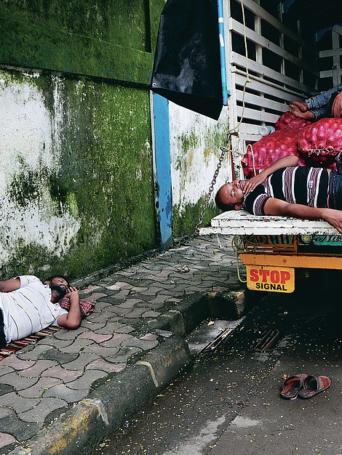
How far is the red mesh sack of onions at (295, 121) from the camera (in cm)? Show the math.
Edge pixels: (276, 122), (310, 123)
Physical size ~ 32.3 cm
Apparent size = sqrt((310 - 276)**2 + (123 - 122)**2) = 34 px
Focal length ~ 520 px
Distance = focal length * physical size / apparent size = 520 * 32.3 / 34 = 494.0 cm
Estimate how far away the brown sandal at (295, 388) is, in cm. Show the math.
Edge pixels: (300, 373), (287, 399)
Physical size ~ 16.7 cm
Apparent size = sqrt((300 - 287)**2 + (399 - 373)**2) = 29 px
Distance = focal length * physical size / apparent size = 520 * 16.7 / 29 = 299.4 cm
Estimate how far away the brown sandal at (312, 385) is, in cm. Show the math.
Edge pixels: (297, 395), (330, 379)
Physical size ~ 20.5 cm
Apparent size = sqrt((330 - 297)**2 + (395 - 379)**2) = 37 px
Distance = focal length * physical size / apparent size = 520 * 20.5 / 37 = 288.1 cm
